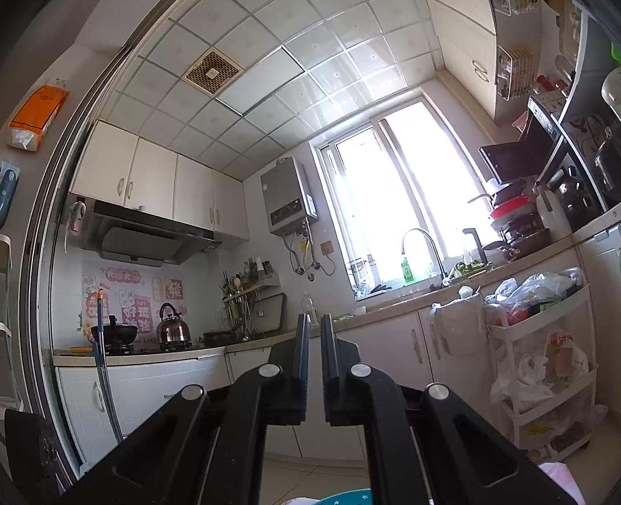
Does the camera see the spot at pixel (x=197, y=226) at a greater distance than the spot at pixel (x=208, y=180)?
No.
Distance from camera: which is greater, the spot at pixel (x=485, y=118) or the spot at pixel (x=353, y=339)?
Farther: the spot at pixel (x=485, y=118)
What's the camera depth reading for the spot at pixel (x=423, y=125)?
About 1.62 metres.
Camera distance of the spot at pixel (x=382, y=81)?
The spot at pixel (x=382, y=81) sits about 1.53 metres away.
